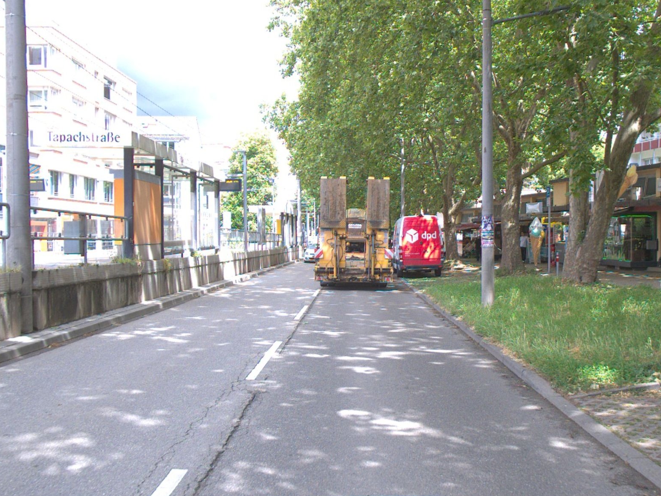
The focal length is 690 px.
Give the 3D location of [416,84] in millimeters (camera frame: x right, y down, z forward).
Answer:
(2358, -4291, 18851)

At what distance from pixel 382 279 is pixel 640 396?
50.3 feet

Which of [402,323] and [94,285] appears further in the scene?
[402,323]

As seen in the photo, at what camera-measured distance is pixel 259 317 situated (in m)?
14.1

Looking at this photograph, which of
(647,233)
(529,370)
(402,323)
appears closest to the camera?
(529,370)

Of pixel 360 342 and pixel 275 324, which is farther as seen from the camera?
pixel 275 324

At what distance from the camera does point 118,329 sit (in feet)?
38.9

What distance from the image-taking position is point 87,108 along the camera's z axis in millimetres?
54788

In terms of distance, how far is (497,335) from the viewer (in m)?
9.98

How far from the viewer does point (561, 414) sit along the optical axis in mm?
6338

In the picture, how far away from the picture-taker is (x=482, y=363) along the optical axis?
8.98 m

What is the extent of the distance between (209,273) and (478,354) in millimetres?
13769

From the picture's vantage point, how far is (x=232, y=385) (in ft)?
24.9

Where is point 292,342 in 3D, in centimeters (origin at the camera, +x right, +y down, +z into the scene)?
(-59, 139, 1072)

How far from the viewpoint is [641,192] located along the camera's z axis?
2675 centimetres

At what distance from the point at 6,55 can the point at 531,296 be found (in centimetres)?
1066

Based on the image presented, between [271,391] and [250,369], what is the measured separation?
4.06ft

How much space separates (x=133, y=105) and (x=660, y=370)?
212 feet

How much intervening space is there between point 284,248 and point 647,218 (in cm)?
2280

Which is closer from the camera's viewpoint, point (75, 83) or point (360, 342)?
point (360, 342)

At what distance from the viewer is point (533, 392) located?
7.22 metres

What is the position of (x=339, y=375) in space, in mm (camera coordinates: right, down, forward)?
(101, 1435, 8150)

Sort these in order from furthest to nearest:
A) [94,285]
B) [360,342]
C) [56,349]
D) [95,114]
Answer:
1. [95,114]
2. [94,285]
3. [360,342]
4. [56,349]
